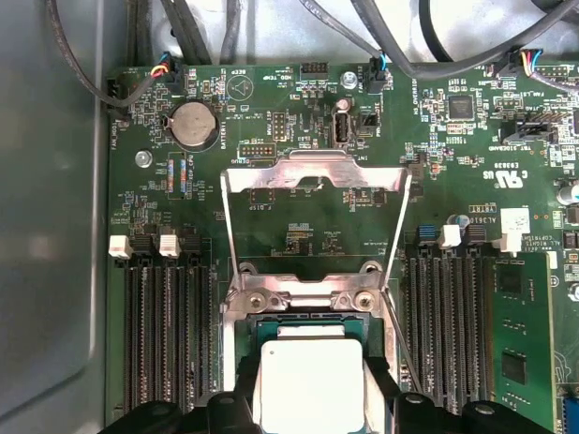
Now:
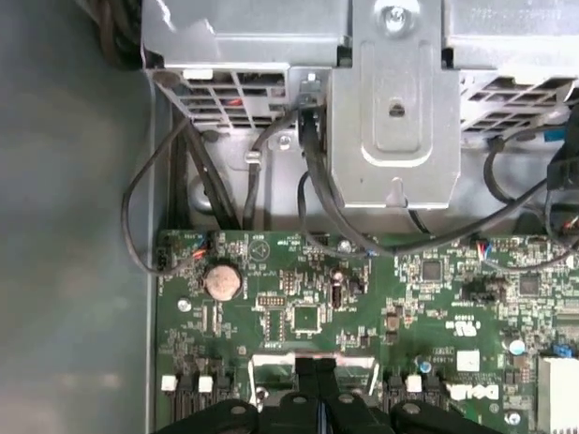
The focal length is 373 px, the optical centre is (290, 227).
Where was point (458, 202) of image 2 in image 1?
[486, 37]
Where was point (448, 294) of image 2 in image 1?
[483, 136]
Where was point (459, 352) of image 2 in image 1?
[503, 210]
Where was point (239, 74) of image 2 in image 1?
out of view
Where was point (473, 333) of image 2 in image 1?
[519, 184]
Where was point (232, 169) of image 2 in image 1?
[208, 10]
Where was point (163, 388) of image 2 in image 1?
[112, 253]
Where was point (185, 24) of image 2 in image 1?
out of view
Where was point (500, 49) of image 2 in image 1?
out of view
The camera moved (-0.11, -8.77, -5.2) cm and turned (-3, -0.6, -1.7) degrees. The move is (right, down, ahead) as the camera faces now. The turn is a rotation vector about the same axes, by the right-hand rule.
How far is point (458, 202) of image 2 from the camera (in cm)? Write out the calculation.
In image 1: (486, 37)
Lens distortion: small
Without the rotation = (486, 37) rotated by (3, 0.6, 1.7) degrees = (503, 17)
Shift in y = 17 - 202 = -185 px
Pixels from centre = 17 - 227 = -210 px
Depth = (focal length * move down - pixels from centre * move ahead) / shift = (373 * (-8.77) - (-210) * (-5.2)) / (-185) = (-3271.21 - 1092) / (-185) = -4363.21 / (-185) = 23.6 cm
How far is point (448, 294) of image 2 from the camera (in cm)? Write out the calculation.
In image 1: (483, 136)
Lens distortion: small
Without the rotation = (483, 136) rotated by (3, 0.6, 1.7) degrees = (494, 120)
Shift in y = 120 - 294 = -174 px
Pixels from centre = 120 - 227 = -107 px
Depth = (focal length * move down - pixels from centre * move ahead) / shift = (373 * (-8.77) - (-107) * (-5.2)) / (-174) = (-3271.21 - 556.4) / (-174) = -3827.61 / (-174) = 22.0 cm
